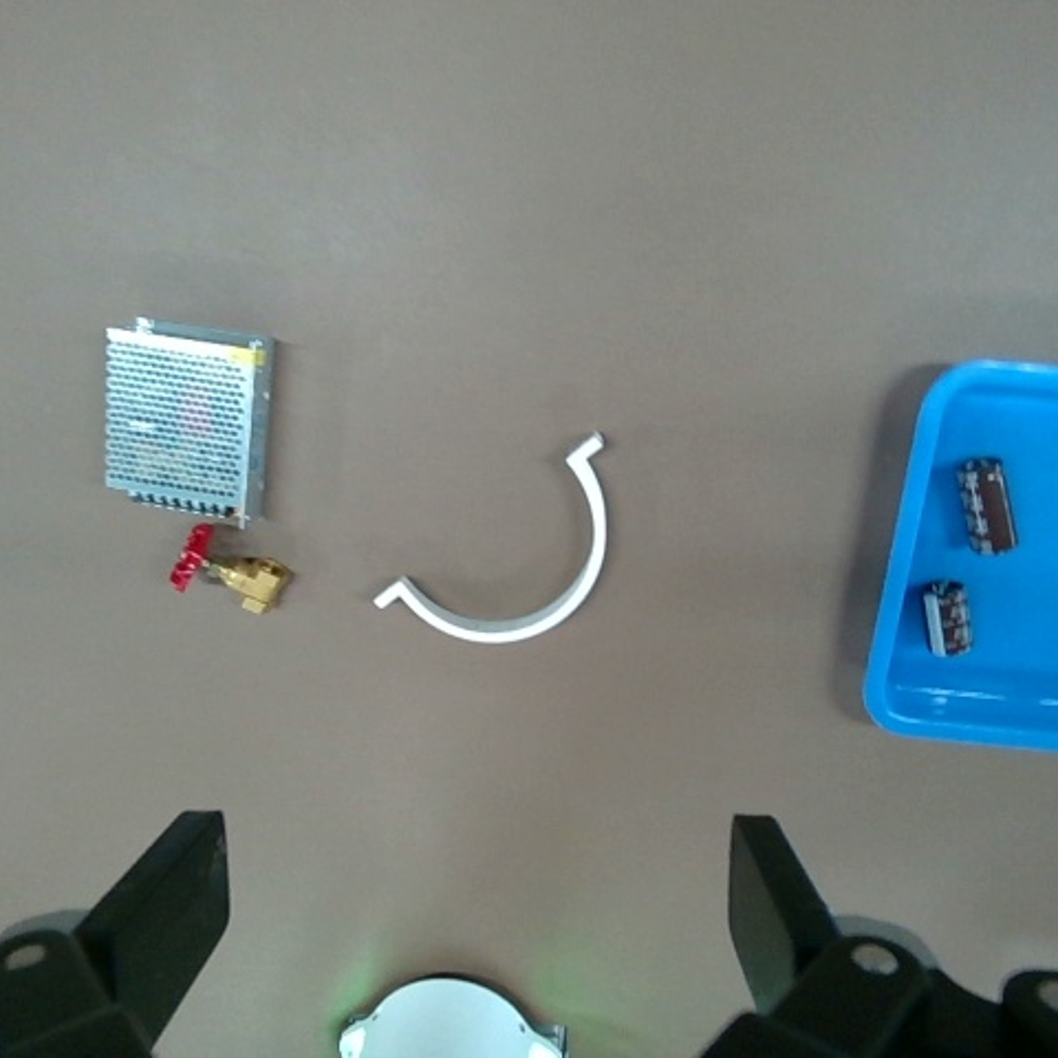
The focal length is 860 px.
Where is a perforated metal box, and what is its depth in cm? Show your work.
Location: (188, 386)
Opposite edges: (106, 415), (264, 428)
Size in pixels = sqrt((264 - 106)^2 + (428 - 415)^2) = 159 px
Physical size: about 10.8 cm
Depth = focal length * physical size / size in pixels = 860 * 10.8 / 159 = 58.4 cm
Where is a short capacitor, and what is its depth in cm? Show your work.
Location: (981, 474)
Opposite edges: (977, 458), (996, 551)
Size in pixels = sqrt((996 - 977)^2 + (551 - 458)^2) = 95 px
Physical size: about 6.4 cm
Depth = focal length * physical size / size in pixels = 860 * 6.4 / 95 = 57.9 cm
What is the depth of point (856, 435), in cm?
58.4
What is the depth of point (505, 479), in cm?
60.8
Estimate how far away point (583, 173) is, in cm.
55.1
